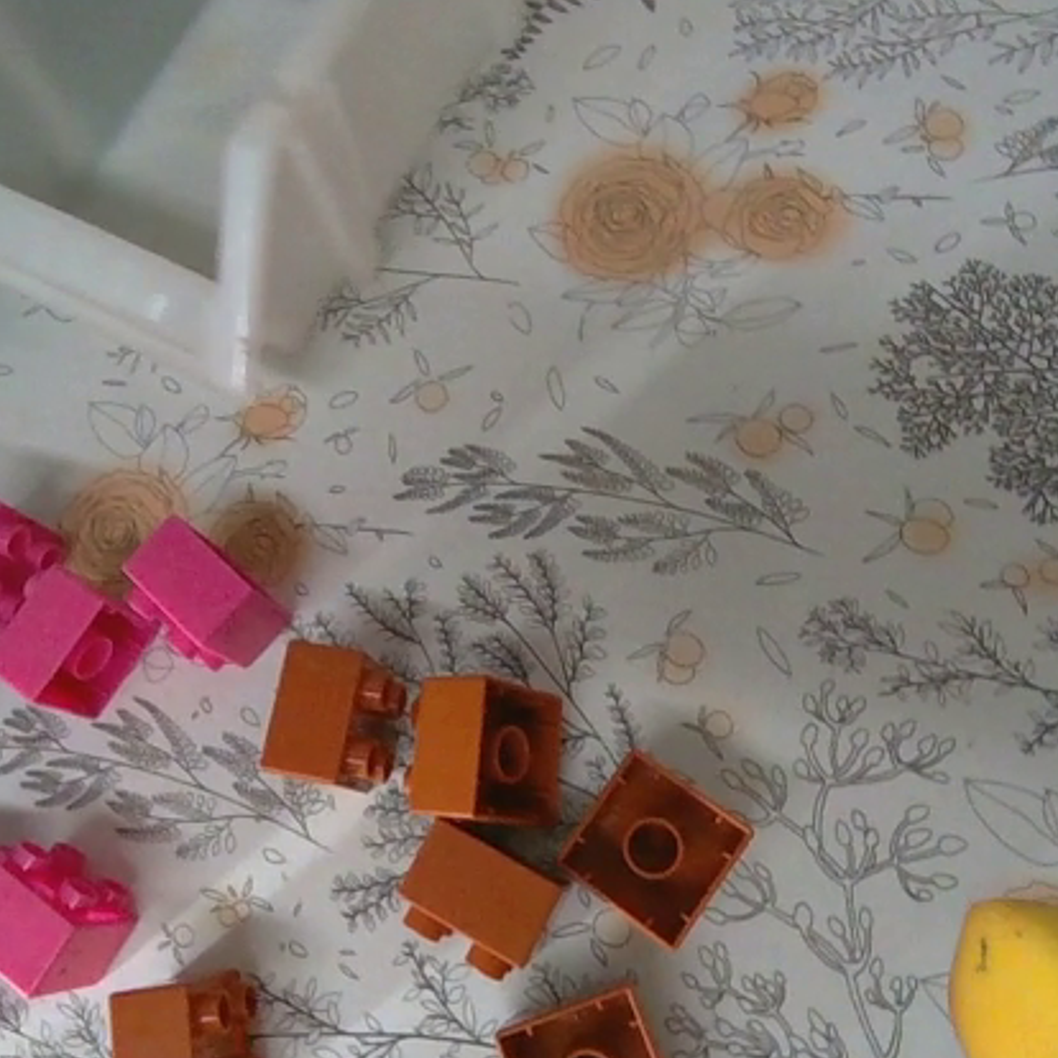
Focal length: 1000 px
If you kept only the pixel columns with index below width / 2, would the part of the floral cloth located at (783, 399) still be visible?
no

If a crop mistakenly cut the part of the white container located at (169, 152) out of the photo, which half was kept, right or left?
right

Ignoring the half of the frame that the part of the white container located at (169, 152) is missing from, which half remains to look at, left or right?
left

